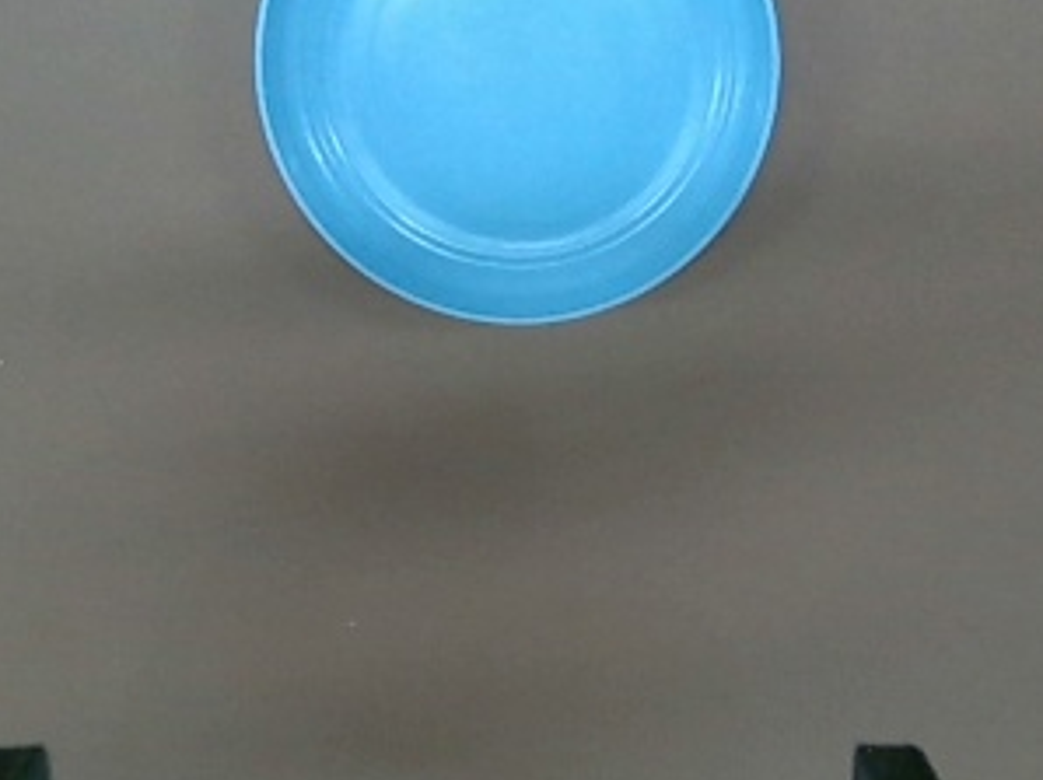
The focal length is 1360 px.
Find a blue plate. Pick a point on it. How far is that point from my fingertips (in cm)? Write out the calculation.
Where the fingertips would meet: pixel (458, 776), depth ≈ 16.4 cm
Blue plate: pixel (519, 36), depth ≈ 52.7 cm
Ahead = object depth - fingertip depth = 52.7 - 16.4 = 36.3 cm
Right of the fingertips ≈ 0.1 cm
Down from the fingertips ≈ -15.0 cm
Straight-line distance = sqrt(ahead^2 + right^2 + down^2) = sqrt(36.3^2 + 0.1^2 + (-15.0)^2) = 39.3 cm
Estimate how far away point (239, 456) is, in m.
0.569
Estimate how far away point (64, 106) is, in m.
0.534
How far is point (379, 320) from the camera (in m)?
0.557
